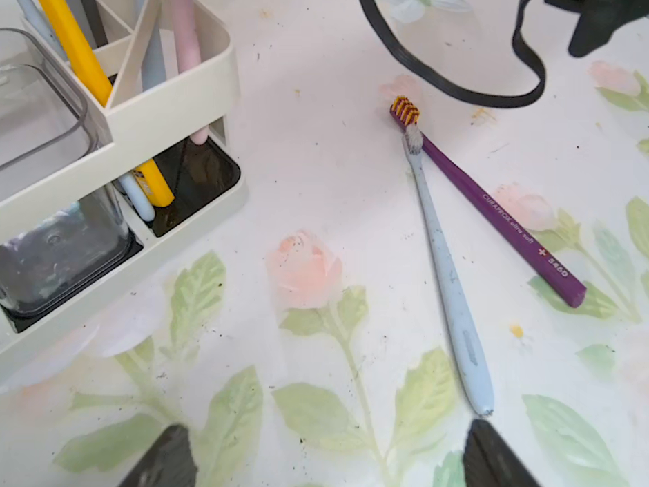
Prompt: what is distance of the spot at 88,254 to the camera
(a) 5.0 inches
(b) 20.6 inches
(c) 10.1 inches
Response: (c) 10.1 inches

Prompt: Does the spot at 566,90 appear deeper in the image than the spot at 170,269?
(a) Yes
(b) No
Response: (a) Yes

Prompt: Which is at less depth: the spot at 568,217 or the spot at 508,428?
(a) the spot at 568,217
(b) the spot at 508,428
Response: (b) the spot at 508,428

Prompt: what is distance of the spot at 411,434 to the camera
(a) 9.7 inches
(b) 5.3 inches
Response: (a) 9.7 inches

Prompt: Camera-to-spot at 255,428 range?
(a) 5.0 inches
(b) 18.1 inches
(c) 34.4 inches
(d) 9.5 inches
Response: (d) 9.5 inches

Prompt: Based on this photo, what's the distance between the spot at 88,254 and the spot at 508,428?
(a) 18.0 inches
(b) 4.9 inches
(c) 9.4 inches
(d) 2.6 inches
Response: (c) 9.4 inches

